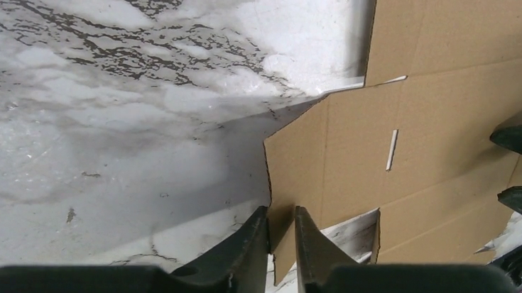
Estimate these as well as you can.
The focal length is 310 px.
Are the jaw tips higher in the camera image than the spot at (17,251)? Yes.
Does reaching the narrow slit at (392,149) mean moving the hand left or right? Should be right.
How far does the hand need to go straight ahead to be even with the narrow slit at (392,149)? Estimated 54 mm.
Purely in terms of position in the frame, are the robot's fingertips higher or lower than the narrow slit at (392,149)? The robot's fingertips are lower in the frame.
